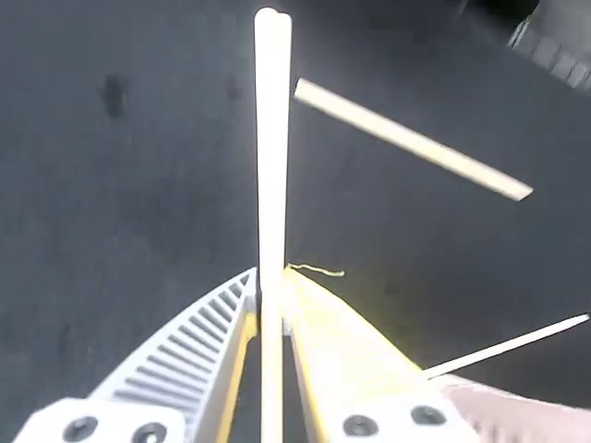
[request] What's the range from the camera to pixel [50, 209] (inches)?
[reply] Pixel [50, 209] sits about 11.2 inches away.
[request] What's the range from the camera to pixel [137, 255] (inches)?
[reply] Pixel [137, 255] sits about 11.2 inches away.
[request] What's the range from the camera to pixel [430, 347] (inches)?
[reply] Pixel [430, 347] sits about 11.6 inches away.
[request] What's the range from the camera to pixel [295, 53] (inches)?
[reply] Pixel [295, 53] sits about 13.3 inches away.
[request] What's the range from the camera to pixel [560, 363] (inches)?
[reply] Pixel [560, 363] sits about 12.2 inches away.
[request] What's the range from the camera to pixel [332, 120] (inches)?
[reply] Pixel [332, 120] sits about 12.9 inches away.
